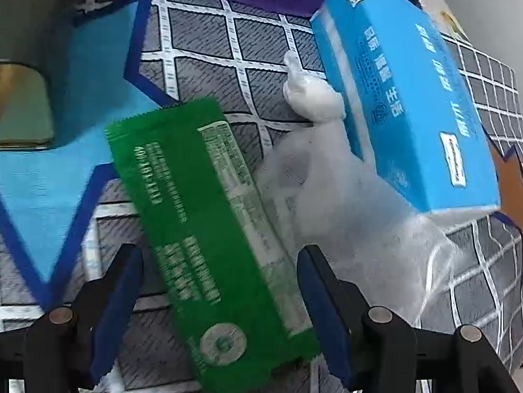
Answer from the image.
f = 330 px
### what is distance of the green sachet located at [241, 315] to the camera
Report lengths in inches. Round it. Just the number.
5

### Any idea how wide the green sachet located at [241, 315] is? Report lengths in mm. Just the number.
48

